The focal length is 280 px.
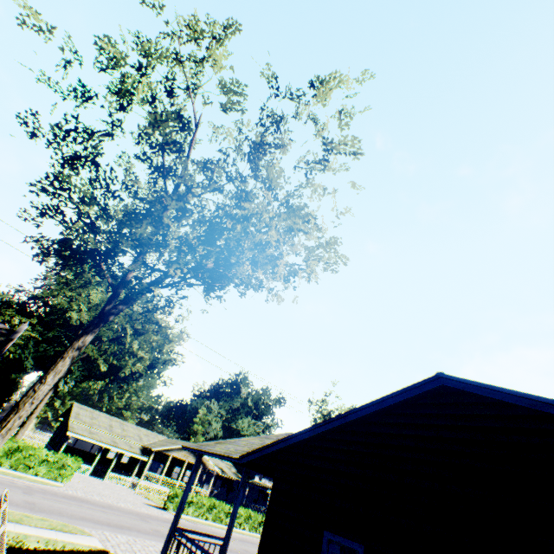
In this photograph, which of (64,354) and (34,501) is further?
(34,501)

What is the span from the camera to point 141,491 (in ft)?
114

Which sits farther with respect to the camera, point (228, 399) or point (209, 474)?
point (228, 399)

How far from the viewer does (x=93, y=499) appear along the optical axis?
2164 centimetres

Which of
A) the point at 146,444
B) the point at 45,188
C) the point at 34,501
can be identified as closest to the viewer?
the point at 45,188

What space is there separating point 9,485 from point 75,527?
8.07 meters

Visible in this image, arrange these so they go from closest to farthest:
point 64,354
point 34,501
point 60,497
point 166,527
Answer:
point 64,354 → point 34,501 → point 60,497 → point 166,527

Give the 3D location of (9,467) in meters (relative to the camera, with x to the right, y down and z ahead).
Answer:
(-20.84, 14.78, 21.55)

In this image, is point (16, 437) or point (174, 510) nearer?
point (16, 437)

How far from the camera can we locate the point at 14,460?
2194cm

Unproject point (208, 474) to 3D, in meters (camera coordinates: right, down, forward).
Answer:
(-11.72, 33.67, 47.16)

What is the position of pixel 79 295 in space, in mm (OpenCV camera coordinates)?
(-23319, 2194, 32656)

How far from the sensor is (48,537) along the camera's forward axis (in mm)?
11531

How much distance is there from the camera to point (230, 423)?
72.9 metres

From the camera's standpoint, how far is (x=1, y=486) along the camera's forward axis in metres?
16.9

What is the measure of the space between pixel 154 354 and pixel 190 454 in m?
35.8

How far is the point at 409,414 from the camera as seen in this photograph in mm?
6410

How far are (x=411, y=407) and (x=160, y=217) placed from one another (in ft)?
35.2

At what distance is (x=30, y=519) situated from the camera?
506 inches

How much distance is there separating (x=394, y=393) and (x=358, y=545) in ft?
10.1

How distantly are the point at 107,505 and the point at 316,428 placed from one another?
24.0m

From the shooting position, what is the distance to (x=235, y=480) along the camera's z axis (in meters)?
49.8

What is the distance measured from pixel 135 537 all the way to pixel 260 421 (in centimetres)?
6297
